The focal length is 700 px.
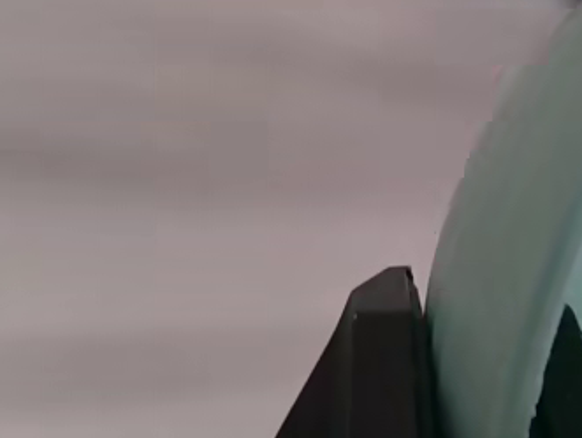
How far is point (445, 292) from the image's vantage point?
0.073 metres

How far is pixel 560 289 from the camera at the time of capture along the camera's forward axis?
2.19 inches

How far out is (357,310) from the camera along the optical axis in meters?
0.074

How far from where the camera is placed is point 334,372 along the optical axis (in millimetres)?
68

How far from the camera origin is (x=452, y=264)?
0.239 ft

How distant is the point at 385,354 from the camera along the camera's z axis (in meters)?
0.069

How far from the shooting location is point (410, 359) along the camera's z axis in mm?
68

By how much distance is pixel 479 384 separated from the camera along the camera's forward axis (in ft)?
0.206

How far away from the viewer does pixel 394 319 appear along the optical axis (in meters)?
0.072
